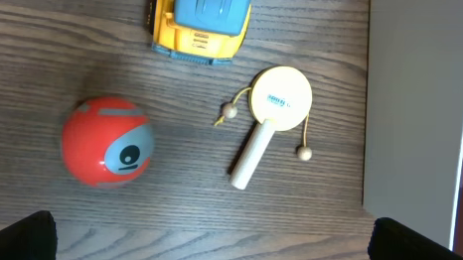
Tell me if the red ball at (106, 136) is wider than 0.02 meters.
yes

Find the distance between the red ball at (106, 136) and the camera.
7.3 inches

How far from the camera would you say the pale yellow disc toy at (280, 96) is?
9.7 inches

